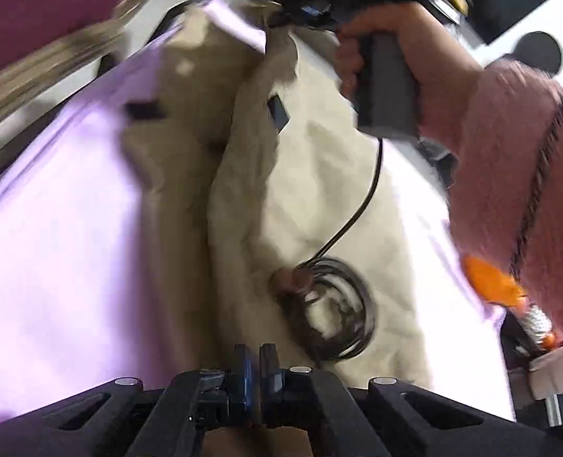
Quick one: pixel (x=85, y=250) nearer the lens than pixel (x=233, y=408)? No
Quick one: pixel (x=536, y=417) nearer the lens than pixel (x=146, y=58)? No
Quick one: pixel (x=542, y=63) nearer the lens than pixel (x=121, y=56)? No
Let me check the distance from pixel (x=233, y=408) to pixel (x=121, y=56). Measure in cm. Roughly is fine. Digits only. 32
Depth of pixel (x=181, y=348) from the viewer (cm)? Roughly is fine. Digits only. 19
